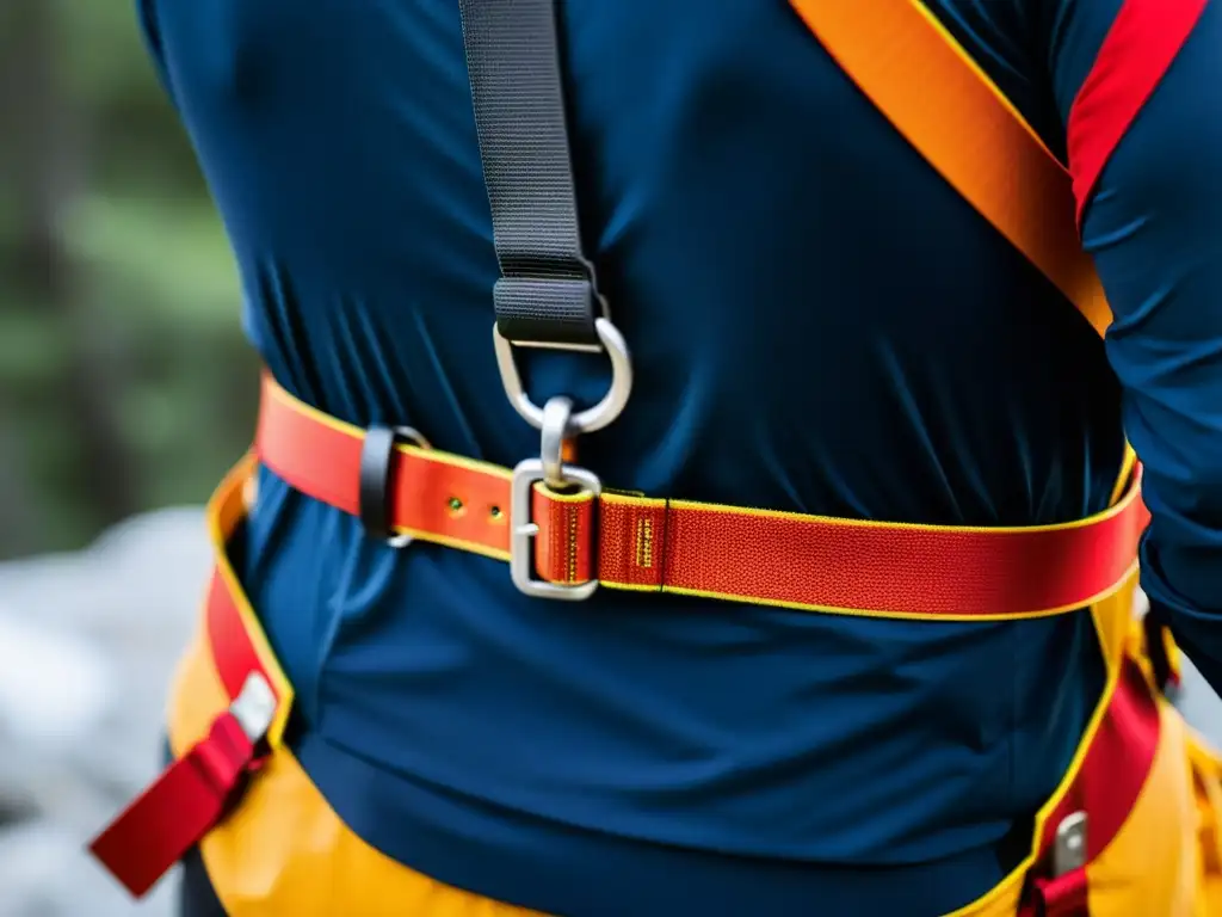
1. From the viewpoint of this shot, is the metal buckle at (522, 502) under 1m away?
A: Yes
B: No
A
2. what depth is the red fabric tab at (174, 808) at
A: 0.557m
B: 0.828m
B
3. Which is farther away in this picture, the point at (421, 519) or the point at (723, 115)?
A: the point at (421, 519)
B: the point at (723, 115)
A
4. Report the depth value at the silver carabiner at (588, 413).
A: 1.066m
B: 0.690m
B
5. Report the depth value at the belt keeper loop at (382, 480).
A: 0.402m
B: 0.744m
C: 0.218m
B
6. Length of the straight line joining the metal buckle at (522, 502) and the silver carabiner at (588, 413)?
A: 0.045m
B: 0.026m
A
